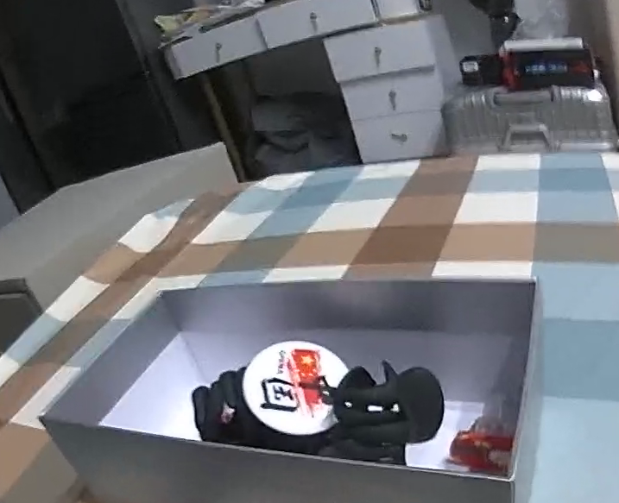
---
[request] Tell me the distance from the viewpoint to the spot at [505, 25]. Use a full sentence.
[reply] From the lens, the spot at [505, 25] is about 1679 mm away.
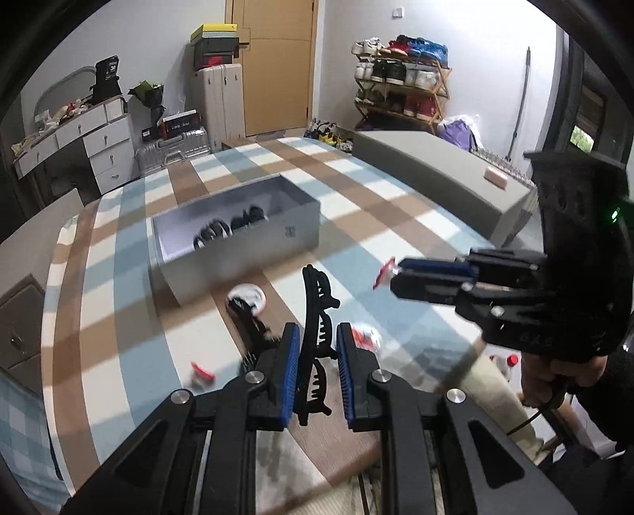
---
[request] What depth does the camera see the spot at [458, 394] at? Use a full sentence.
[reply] From where the picture was taken, the spot at [458, 394] is about 63 mm away.
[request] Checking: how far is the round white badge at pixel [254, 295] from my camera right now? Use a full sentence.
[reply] From the lens, the round white badge at pixel [254, 295] is about 244 mm away.
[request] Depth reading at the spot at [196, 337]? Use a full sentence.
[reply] Looking through the camera, the spot at [196, 337] is about 208 mm away.
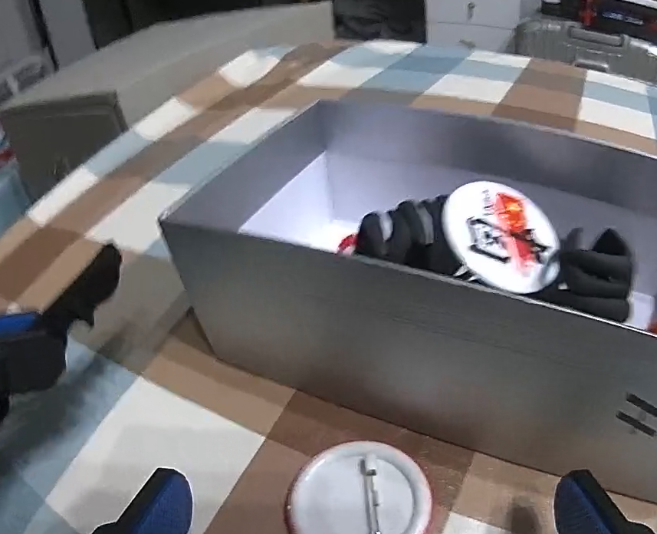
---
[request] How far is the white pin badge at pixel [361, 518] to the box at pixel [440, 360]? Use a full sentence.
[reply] The actual distance between the white pin badge at pixel [361, 518] and the box at pixel [440, 360] is close to 50 mm.
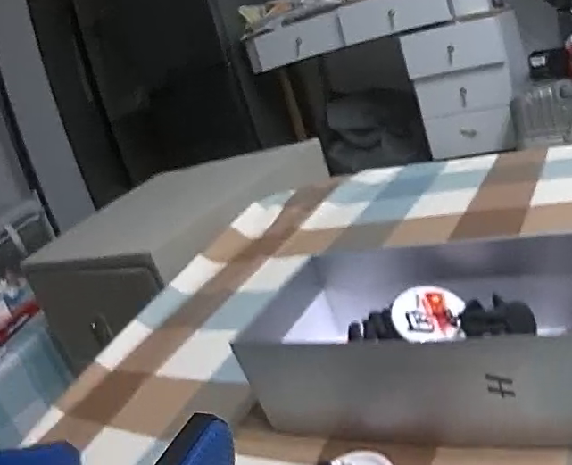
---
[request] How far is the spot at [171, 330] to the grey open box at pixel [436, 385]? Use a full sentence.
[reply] The distance from the spot at [171, 330] to the grey open box at pixel [436, 385] is 318 mm.
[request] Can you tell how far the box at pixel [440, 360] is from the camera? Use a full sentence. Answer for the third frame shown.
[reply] The distance from the camera to the box at pixel [440, 360] comes out to 113 mm.
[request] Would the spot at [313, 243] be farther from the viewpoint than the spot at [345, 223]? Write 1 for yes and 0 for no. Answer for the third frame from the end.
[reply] 0
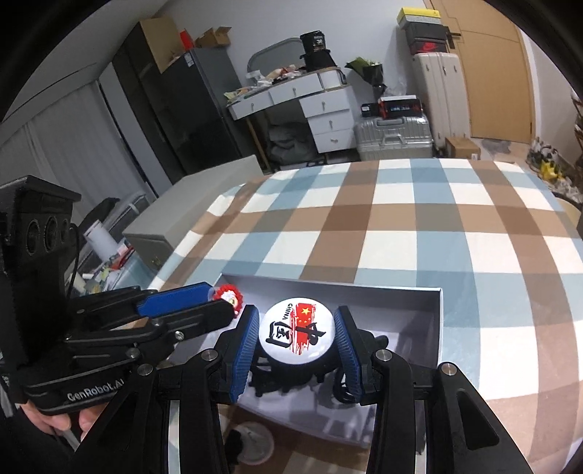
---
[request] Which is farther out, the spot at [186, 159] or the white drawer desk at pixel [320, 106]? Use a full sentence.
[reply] Measured from the camera, the farther of the spot at [186, 159] and the white drawer desk at pixel [320, 106] is the spot at [186, 159].
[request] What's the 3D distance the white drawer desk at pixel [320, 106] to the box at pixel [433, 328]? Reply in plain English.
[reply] Straight-line distance, the white drawer desk at pixel [320, 106] to the box at pixel [433, 328]: 1625 mm.
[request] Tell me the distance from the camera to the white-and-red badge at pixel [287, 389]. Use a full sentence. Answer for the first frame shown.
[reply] Along the camera's viewing axis, the white-and-red badge at pixel [287, 389] is 197 mm out.
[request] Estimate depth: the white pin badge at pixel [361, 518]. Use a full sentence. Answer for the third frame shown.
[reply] Relative to the camera, the white pin badge at pixel [361, 518] sits at a depth of 117 mm.
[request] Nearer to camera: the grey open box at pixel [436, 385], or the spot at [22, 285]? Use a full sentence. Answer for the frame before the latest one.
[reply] Measured from the camera, the closer of the grey open box at pixel [436, 385] and the spot at [22, 285] is the grey open box at pixel [436, 385].
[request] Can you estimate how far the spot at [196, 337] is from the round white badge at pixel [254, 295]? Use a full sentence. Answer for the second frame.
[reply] The distance of the round white badge at pixel [254, 295] from the spot at [196, 337] is about 74 mm.
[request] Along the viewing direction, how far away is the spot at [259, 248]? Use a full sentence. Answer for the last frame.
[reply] The camera sees the spot at [259, 248] at a depth of 323 mm.
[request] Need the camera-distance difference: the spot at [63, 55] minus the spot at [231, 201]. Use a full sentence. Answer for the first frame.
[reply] Along the optical axis, the spot at [63, 55] is offset behind the spot at [231, 201] by 1446 mm.
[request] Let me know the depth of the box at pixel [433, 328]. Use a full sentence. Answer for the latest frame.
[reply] The camera is separated from the box at pixel [433, 328] by 117 mm.
